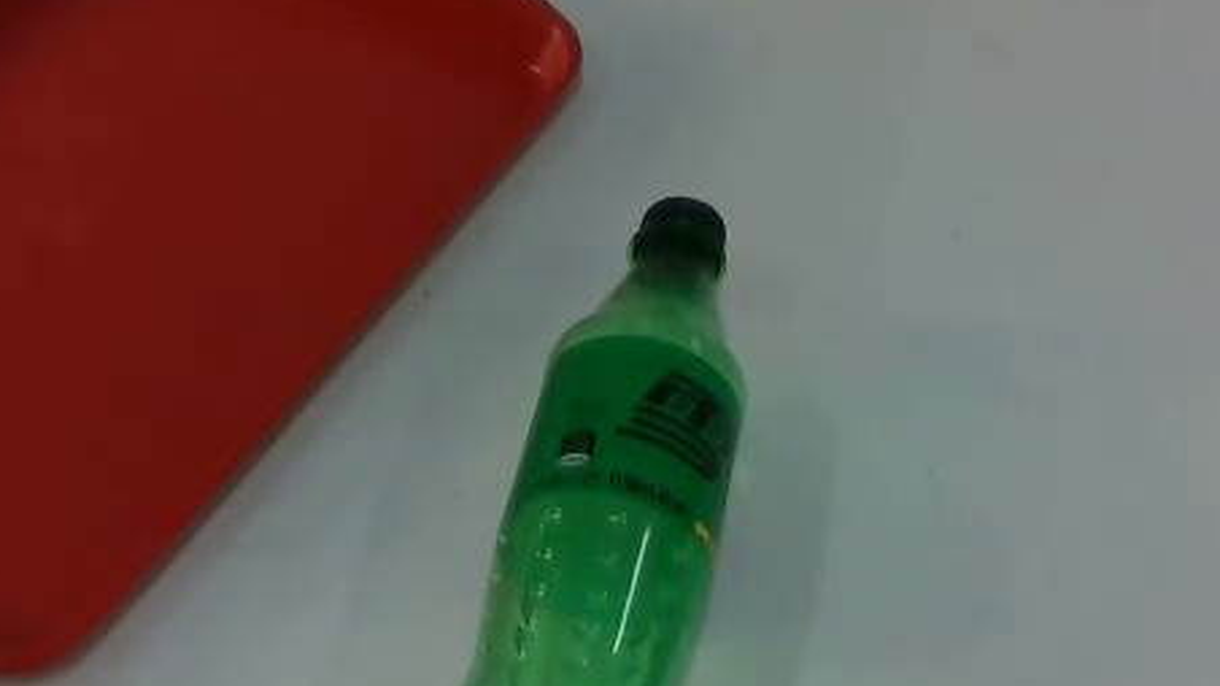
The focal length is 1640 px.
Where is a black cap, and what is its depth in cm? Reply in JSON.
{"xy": [681, 225], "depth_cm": 53.0}
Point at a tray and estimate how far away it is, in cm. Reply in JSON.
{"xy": [33, 274], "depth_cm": 58.6}
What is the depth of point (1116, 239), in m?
0.58
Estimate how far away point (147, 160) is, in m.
0.62
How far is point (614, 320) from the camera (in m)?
0.48
